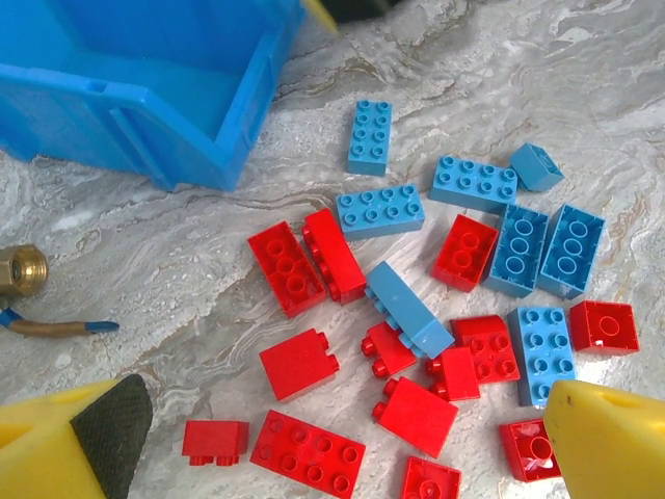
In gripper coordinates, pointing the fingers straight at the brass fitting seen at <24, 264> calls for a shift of 237 mm to the left and 68 mm down.
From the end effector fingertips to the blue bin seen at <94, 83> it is 251 mm.
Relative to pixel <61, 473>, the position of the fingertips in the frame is higher.
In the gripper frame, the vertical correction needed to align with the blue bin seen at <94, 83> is 57 mm up.
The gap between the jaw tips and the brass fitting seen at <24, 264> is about 314 mm.
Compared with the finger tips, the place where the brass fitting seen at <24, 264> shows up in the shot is higher.
